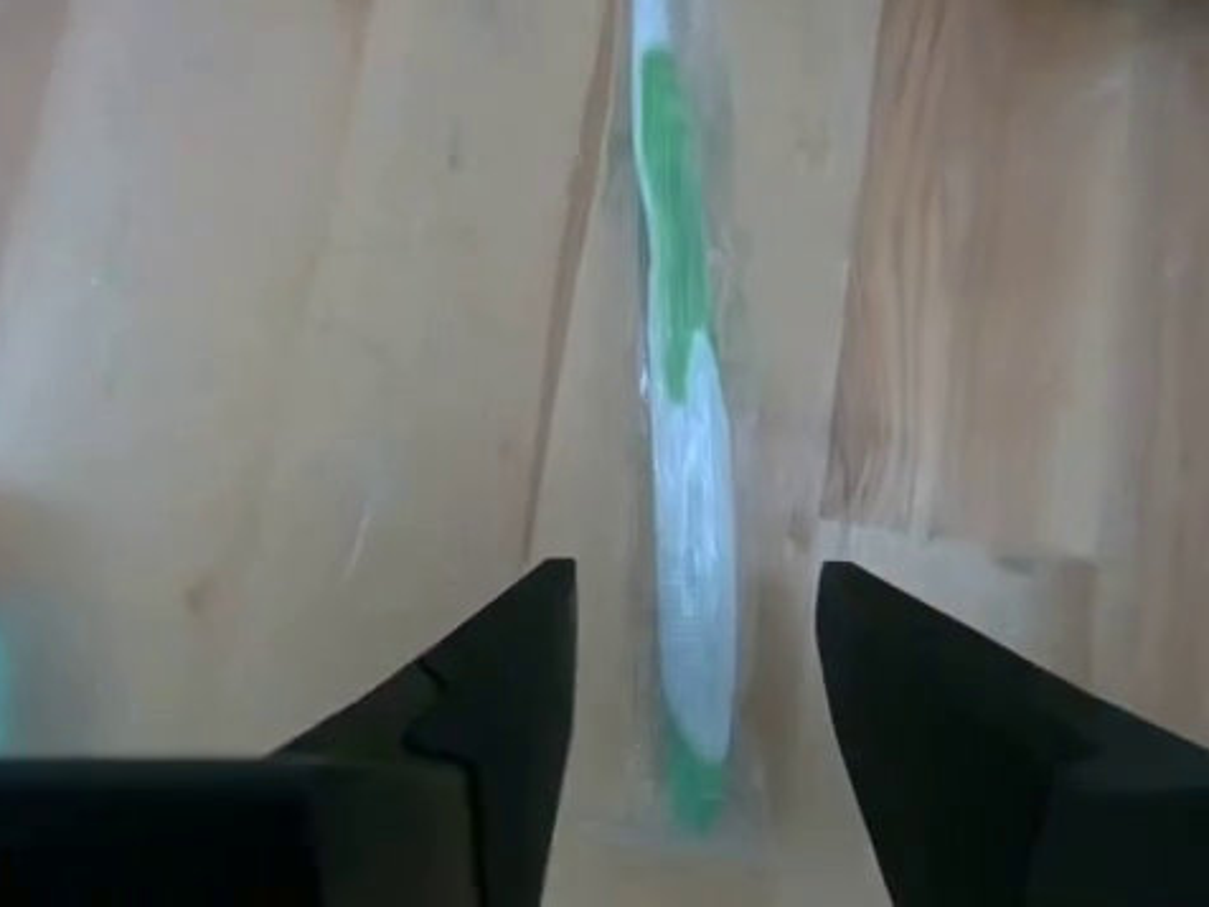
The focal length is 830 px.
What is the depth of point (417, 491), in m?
0.130
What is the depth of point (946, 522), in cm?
12.8
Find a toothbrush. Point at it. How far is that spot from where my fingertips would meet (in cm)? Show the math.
Where the fingertips would meet: at (699, 596), depth: about 10.9 cm
Toothbrush: at (697, 550), depth: about 12.8 cm
Forward = object depth - fingertip depth = 12.8 - 10.9 = 1.9 cm
Right of the fingertips: about 0.2 cm
Down from the fingertips: about -0.4 cm
Straight-line distance = sqrt(forward^2 + right^2 + down^2) = sqrt(1.9^2 + 0.2^2 + (-0.4)^2) = 2.0 cm
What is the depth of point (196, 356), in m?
0.134
